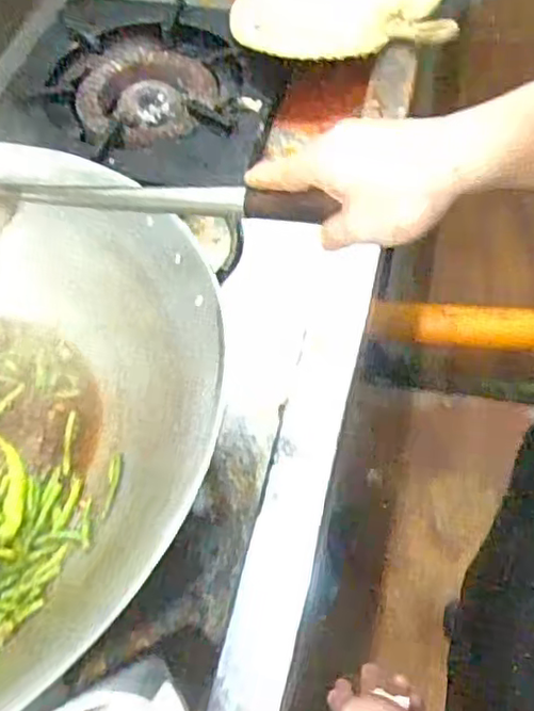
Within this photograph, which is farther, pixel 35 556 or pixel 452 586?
pixel 452 586

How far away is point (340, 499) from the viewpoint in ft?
4.530

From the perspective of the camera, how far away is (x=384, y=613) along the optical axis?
1.272 meters

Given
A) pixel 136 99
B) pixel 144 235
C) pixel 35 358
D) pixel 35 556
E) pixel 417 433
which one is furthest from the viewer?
pixel 417 433

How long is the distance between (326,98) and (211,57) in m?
0.217

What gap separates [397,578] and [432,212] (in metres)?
1.072

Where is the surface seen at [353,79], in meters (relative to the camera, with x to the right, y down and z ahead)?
(0.115, -0.366, 0.895)

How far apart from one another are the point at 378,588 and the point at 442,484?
0.259m

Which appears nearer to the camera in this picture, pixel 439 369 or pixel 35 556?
pixel 35 556

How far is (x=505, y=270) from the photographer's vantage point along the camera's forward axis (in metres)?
1.903

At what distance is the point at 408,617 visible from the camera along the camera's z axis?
4.171 ft

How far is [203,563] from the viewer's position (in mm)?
641

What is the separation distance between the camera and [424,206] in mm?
375

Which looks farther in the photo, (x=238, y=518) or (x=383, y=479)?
(x=383, y=479)

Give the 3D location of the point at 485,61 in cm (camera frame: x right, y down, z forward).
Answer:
(30.9, -41.6, 93.9)

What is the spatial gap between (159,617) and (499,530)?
31.8 centimetres

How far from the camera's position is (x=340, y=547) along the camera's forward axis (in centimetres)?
132.8

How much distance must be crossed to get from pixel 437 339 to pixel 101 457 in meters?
0.940

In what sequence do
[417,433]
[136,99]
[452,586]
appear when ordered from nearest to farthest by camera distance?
[136,99] → [452,586] → [417,433]

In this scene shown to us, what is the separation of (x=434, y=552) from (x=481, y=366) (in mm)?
415

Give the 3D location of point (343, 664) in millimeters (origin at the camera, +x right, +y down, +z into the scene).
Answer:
(137, 546, 1213)

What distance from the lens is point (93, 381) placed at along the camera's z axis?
2.184 ft

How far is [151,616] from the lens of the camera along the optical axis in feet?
2.025
